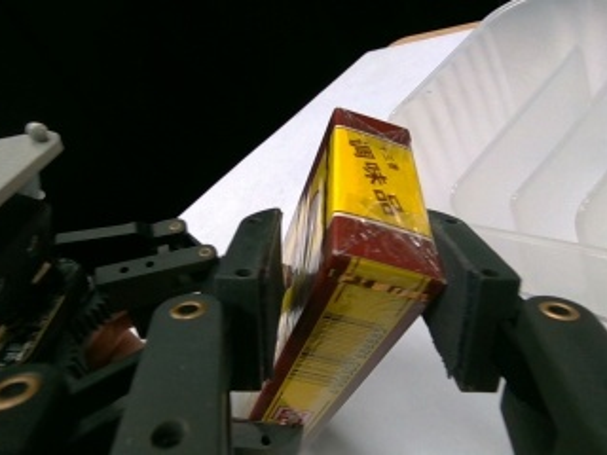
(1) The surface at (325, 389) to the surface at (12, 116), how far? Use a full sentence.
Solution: The real-world distance between the surface at (325, 389) and the surface at (12, 116) is approximately 962 mm.
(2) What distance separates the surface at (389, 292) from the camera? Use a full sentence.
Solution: The camera is separated from the surface at (389, 292) by 92 mm.
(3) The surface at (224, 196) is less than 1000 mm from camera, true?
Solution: yes
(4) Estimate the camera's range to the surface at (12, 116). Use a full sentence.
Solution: In camera coordinates, the surface at (12, 116) has a depth of 830 mm.
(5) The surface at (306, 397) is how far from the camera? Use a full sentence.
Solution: Measured from the camera, the surface at (306, 397) is 119 mm away.
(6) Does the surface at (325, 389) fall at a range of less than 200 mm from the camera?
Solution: yes
